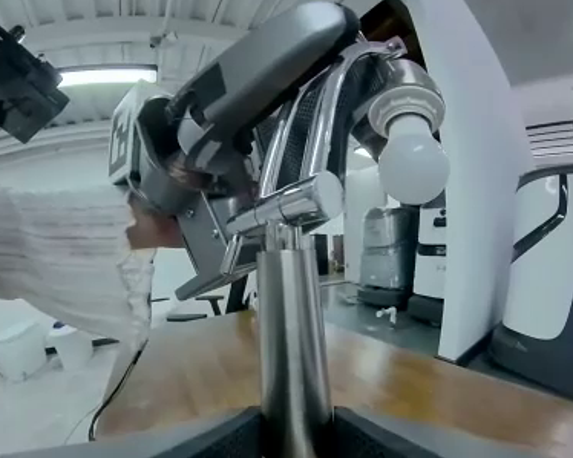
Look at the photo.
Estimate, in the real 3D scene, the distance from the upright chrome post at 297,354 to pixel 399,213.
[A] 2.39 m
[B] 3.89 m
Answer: A
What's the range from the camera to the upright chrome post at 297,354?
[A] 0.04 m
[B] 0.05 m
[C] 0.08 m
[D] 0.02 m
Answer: C
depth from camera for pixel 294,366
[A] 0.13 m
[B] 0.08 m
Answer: B
